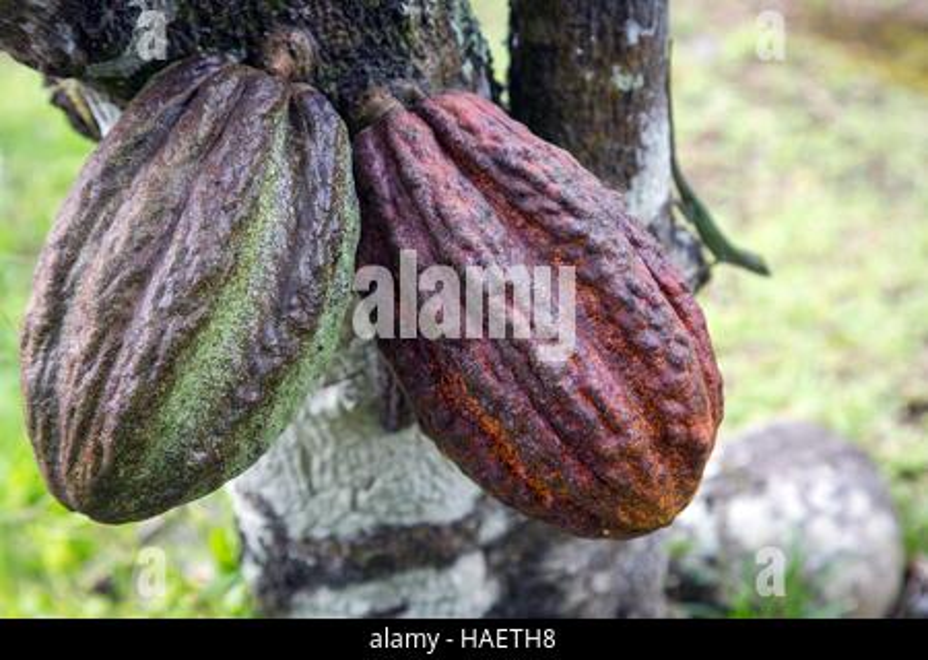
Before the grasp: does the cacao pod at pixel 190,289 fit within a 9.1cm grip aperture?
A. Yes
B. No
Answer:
B. No
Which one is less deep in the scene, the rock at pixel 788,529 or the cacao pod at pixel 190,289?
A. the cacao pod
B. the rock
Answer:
A. the cacao pod
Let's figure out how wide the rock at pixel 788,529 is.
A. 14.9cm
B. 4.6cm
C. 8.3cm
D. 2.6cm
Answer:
A. 14.9cm
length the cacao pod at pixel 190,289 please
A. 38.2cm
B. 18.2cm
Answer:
B. 18.2cm
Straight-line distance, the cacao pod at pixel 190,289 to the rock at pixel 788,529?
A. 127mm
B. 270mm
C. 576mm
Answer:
C. 576mm
